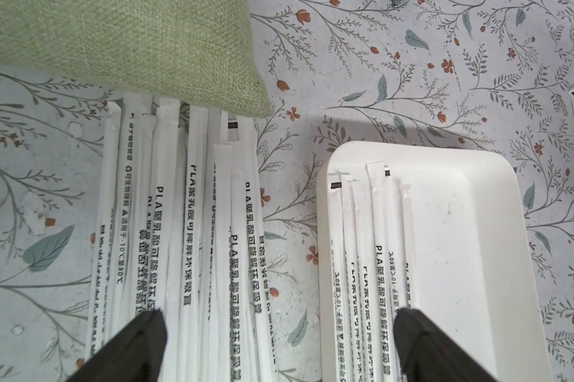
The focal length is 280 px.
Q1. Looking at the image, does the floral cloth at (455, 69) sit to the right of the end effector? Return a boolean.
A1. True

Q2. Is the white tray at (474, 282) leftwards compared to the claw? Return a boolean.
A2. False

Q3. Determine the vertical component, in the gripper camera image, of the floral cloth at (455, 69)'s offset from the gripper's pointing line. Report lengths in cm. Just the number. Positive means down.
A3. -3.6

Q4. How far must the end effector move forward until its tips are level with the white tray at (474, 282) (cm)? Just the number.
A4. 12.2

Q5. How far should the end effector advance along its axis to be level with the floral cloth at (455, 69) (cm)? Just the number.
A5. 25.5

